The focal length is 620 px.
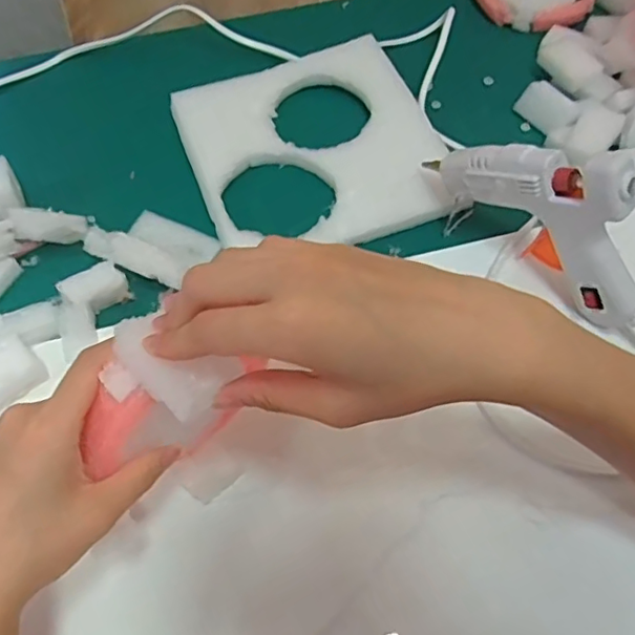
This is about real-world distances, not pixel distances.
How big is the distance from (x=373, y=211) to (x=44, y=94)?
31.9 centimetres

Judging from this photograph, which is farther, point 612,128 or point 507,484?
point 612,128

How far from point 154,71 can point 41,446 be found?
0.42m

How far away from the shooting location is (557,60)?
50.1 centimetres

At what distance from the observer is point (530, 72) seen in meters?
0.52

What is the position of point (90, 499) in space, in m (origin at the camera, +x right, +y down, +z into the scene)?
(-0.096, 0.077, 0.254)

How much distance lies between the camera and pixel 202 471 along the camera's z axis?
1.119ft

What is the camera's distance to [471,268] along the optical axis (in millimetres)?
415

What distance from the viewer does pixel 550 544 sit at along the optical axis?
333mm

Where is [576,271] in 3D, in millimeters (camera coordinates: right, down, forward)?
(153, -27, 380)

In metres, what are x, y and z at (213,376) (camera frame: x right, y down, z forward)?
(-0.041, 0.023, 0.240)

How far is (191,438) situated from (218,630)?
0.10 m

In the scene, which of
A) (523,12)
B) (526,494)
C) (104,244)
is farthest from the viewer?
(523,12)

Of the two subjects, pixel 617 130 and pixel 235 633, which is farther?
pixel 617 130

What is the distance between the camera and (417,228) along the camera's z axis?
0.45m

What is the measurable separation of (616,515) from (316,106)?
34.7 cm

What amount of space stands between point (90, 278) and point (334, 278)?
9.43 inches

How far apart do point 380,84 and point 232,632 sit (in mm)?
396

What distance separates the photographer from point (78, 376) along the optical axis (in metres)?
0.26

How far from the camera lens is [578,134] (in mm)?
457

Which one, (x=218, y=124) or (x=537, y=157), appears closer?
(x=537, y=157)

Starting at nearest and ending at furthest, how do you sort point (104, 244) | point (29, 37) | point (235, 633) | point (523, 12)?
point (235, 633)
point (104, 244)
point (523, 12)
point (29, 37)

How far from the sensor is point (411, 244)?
1.439ft
